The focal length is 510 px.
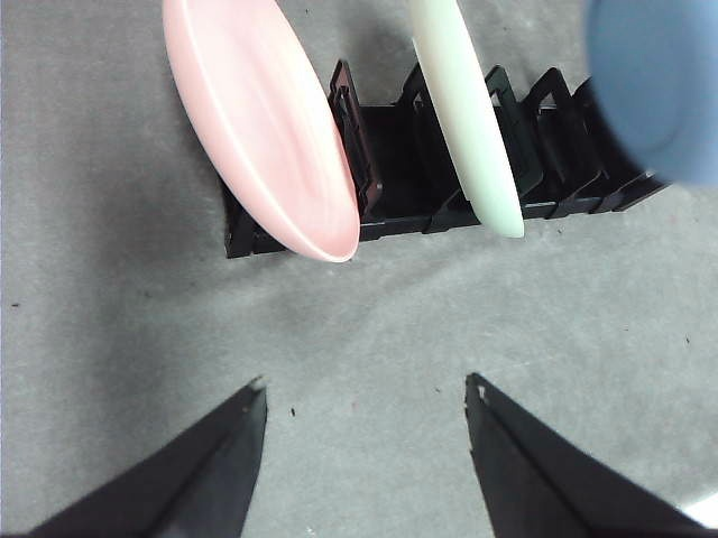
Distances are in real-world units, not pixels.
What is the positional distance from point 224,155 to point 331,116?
0.176 m

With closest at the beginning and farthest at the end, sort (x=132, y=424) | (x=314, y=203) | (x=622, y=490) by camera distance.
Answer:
(x=622, y=490) → (x=132, y=424) → (x=314, y=203)

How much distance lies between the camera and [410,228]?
0.417m

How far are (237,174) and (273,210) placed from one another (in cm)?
2.4

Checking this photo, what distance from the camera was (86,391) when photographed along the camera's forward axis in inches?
12.01

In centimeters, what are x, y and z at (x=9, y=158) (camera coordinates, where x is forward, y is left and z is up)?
(33.6, 23.5, 7.3)

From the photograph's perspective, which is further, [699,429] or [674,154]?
[699,429]

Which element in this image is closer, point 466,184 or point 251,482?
point 251,482

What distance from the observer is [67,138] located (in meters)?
0.354

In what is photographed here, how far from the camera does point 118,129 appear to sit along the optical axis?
0.369 meters

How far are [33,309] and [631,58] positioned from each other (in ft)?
1.389

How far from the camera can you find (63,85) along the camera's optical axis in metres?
0.366

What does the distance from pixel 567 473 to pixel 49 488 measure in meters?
0.304

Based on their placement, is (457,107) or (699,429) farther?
(699,429)

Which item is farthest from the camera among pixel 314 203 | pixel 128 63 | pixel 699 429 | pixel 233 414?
pixel 699 429

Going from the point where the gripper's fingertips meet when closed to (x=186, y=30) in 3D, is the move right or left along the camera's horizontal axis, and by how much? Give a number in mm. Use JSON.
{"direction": "left", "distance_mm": 80}

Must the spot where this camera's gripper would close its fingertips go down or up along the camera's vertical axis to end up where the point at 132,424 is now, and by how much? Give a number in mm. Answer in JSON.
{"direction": "down", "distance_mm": 63}

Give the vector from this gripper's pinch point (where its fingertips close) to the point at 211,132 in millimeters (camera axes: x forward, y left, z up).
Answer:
(107, 71, 91)

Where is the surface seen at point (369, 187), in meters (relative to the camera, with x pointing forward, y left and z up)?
(0.355, -0.001, 0.057)

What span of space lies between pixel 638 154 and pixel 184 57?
32.5cm

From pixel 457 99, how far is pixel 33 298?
279 millimetres

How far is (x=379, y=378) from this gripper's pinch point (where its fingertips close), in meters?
0.253

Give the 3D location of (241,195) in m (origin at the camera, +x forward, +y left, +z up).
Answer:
(0.246, 0.061, 0.036)

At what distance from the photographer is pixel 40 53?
368 mm

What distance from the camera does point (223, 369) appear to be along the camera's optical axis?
0.336 meters

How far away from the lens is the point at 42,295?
0.315m

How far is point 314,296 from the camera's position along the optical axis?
377 mm
